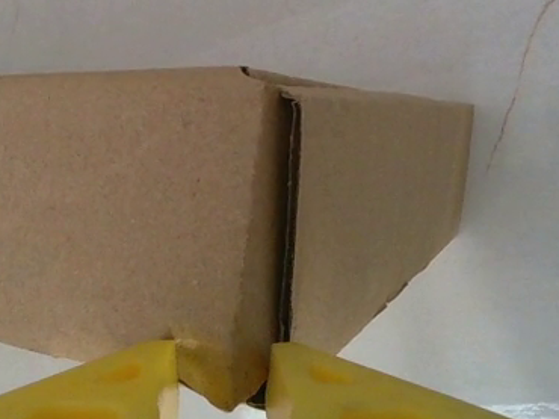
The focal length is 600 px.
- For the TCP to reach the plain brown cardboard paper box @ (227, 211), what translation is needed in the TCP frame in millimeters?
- Left by 0 millimetres; up by 15 millimetres; forward by 24 millimetres
